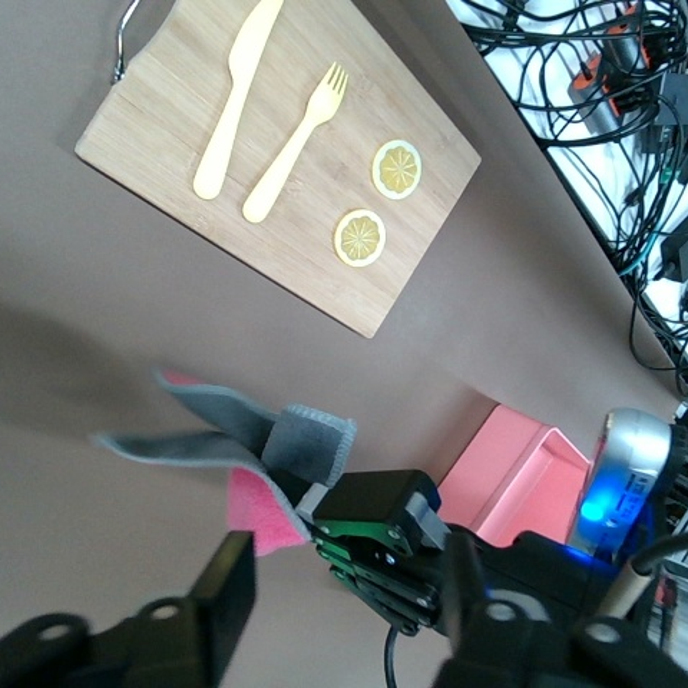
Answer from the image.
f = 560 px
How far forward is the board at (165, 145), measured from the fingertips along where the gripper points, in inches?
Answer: 11.4 inches
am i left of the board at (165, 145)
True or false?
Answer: False
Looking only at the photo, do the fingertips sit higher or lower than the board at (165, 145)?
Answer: Lower
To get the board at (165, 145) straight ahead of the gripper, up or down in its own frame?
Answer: Up
